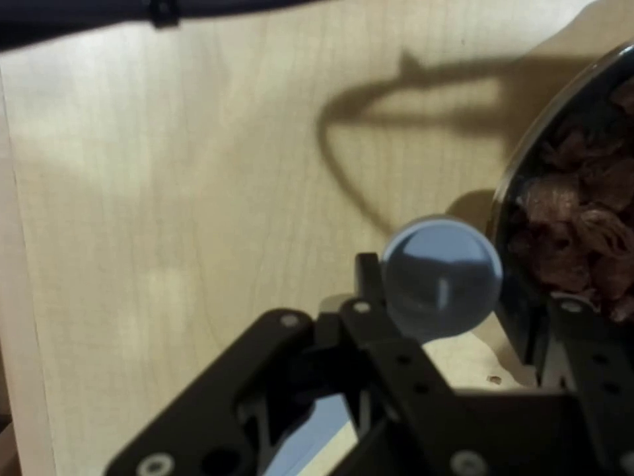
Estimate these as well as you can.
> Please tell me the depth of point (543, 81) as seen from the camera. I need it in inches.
8.7 inches
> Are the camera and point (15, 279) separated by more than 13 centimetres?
yep
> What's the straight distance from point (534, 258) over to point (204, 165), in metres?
0.165 metres
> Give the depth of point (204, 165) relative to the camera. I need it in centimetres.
23.8 centimetres
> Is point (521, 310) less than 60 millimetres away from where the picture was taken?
nope
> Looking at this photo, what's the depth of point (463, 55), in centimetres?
21.8 centimetres
